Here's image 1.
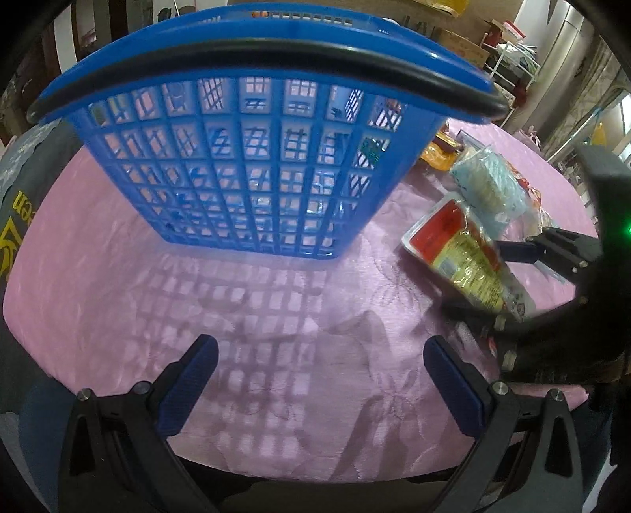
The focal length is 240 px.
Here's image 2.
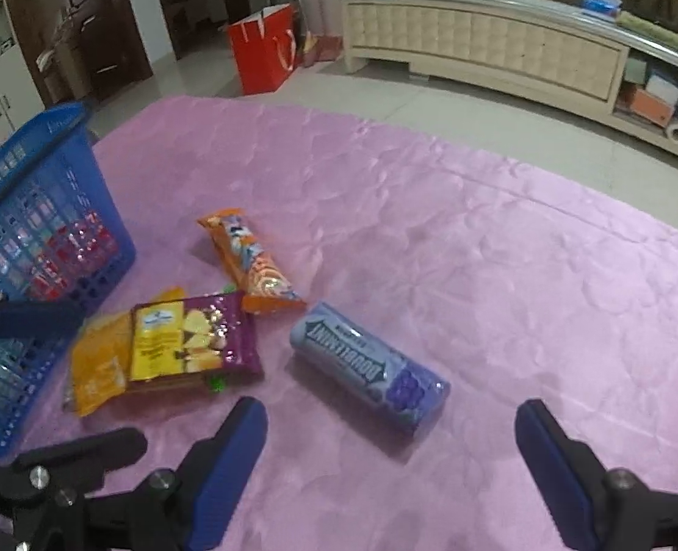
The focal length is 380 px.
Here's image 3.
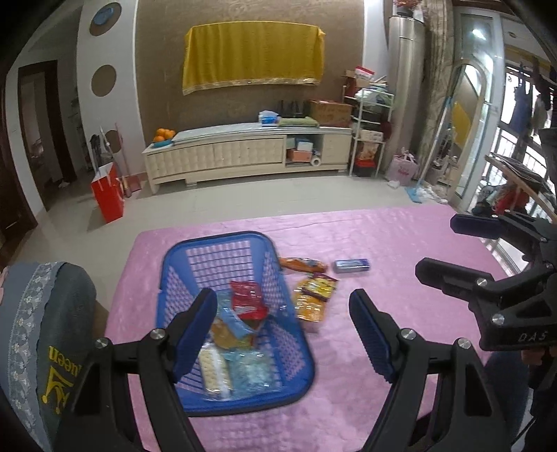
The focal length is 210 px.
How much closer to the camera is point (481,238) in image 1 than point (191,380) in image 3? 7.5 cm
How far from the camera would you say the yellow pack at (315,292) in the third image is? 38.4 cm
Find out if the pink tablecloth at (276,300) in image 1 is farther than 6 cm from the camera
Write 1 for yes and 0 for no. 1
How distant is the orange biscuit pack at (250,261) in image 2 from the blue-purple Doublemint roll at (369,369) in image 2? 9.8 cm
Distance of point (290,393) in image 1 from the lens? 11.7 cm
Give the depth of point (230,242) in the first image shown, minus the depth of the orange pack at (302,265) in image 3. -31.3 cm
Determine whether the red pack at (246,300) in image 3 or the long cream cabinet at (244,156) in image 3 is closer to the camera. The red pack
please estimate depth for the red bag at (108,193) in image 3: 113.1 cm
